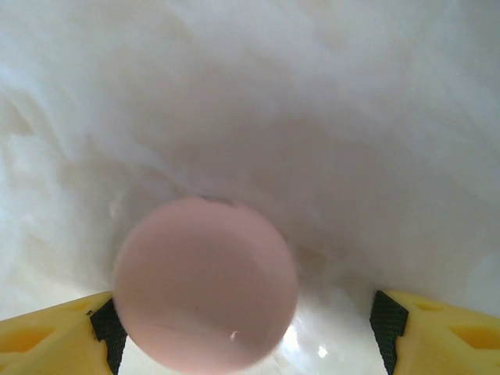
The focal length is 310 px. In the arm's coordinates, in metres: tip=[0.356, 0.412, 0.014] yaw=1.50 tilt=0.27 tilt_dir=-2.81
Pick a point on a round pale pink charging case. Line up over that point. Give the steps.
Round pale pink charging case: at (205, 281)
Where the gripper would land: (252, 306)
Error right in the image ≈ -0.011 m
Error up in the image ≈ 0.013 m
Image right, in the arm's axes = (cos(yaw), sin(yaw)) = (cos(1.50), sin(1.50)) = (0.071, 0.997)
Image up, in the arm's axes = (-sin(yaw), cos(yaw)) = (-0.997, 0.071)
Move = error right × image right + error up × image up = -0.011 × (0.071, 0.997) + 0.013 × (-0.997, 0.071) = (-0.014, -0.010) m
Goal = tip + move = (0.356, 0.412) + (-0.014, -0.010) = (0.342, 0.402) m
Length of the move = √((-0.014)² + (-0.010)²) = 0.017 m
Already lined up (within 0.02 m)? 0.017 < 0.02, so yes
